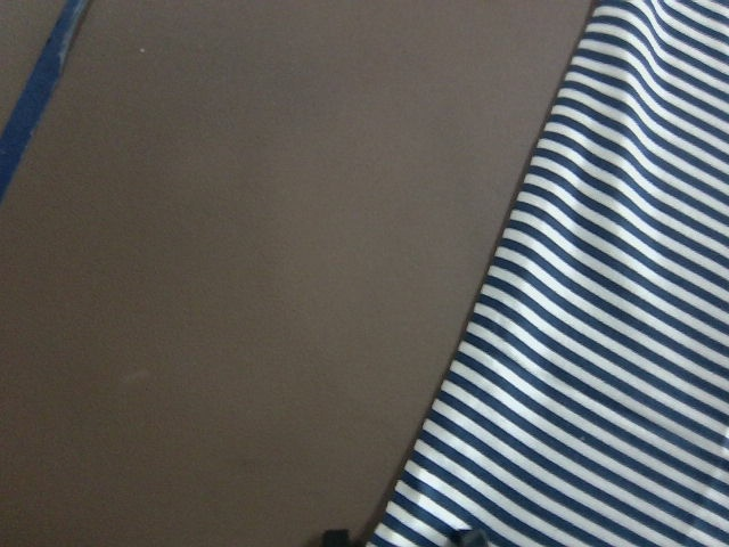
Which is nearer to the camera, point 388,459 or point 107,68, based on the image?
point 388,459

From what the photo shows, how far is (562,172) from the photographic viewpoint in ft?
0.614

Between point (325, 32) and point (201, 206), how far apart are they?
0.254 ft

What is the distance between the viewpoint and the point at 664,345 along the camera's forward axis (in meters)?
0.181

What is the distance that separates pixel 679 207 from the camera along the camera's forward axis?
0.624 feet

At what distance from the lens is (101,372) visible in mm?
174

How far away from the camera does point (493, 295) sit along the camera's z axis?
0.180 m

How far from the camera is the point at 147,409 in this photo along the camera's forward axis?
17.1cm

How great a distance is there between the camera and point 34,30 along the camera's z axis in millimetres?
194

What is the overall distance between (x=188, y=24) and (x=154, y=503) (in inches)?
6.53

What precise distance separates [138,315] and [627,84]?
0.190 metres

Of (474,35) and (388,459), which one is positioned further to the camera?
(474,35)

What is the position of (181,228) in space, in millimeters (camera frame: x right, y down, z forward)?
(-62, -16, 179)

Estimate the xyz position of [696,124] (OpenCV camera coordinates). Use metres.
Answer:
(0.124, -0.057, 0.197)

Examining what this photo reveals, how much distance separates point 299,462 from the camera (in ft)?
0.551

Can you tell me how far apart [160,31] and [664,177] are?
0.191 m

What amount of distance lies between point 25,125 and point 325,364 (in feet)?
0.446

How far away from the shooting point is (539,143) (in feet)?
0.616

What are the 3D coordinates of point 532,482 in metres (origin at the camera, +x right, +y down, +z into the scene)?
(0.055, 0.067, 0.172)

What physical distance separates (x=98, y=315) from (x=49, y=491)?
58mm
